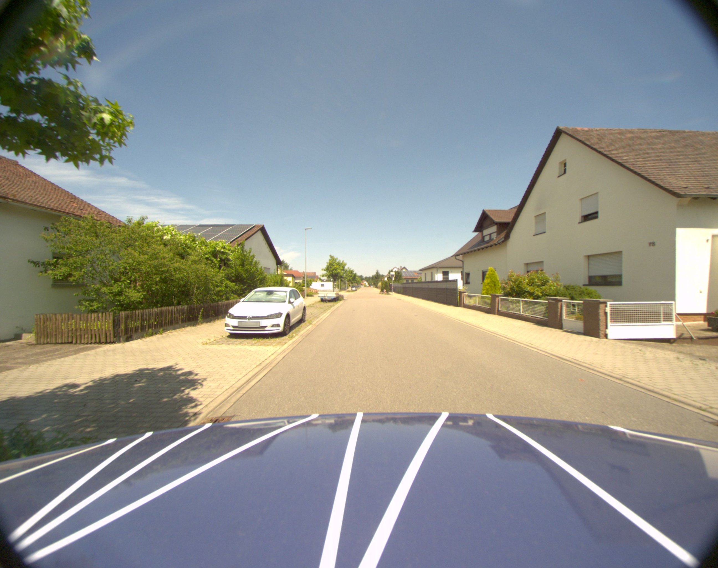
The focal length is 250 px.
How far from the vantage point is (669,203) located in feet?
27.3

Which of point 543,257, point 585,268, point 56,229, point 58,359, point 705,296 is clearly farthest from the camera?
point 543,257

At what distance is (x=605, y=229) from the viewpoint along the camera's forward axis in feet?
34.0

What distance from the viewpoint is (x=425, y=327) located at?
364 inches

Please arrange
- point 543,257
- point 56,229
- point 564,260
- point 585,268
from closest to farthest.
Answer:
point 56,229
point 585,268
point 564,260
point 543,257

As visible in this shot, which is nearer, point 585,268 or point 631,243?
point 631,243

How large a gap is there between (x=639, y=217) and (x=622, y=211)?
69 cm

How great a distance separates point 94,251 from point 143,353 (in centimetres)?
407

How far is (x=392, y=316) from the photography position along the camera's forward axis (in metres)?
12.3

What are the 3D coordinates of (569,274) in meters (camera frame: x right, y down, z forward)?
(10.07, -0.57, 12.15)

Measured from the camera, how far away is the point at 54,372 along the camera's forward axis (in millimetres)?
4785

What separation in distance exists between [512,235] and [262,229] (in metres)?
19.9

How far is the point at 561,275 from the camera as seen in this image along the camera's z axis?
41.3 feet

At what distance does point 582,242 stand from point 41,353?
18.8 m

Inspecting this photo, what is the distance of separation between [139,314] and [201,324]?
219cm

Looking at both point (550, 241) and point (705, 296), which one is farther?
point (550, 241)

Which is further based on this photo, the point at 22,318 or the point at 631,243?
the point at 631,243

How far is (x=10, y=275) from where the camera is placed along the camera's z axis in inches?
256

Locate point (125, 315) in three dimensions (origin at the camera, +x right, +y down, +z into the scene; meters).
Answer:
(-7.44, 0.89, 7.97)

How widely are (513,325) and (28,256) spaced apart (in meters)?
14.9

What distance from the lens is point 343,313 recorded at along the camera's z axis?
14684 mm

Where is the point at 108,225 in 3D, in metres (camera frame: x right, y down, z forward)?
(-8.85, -2.16, 8.85)

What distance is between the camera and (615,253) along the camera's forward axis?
10249 mm
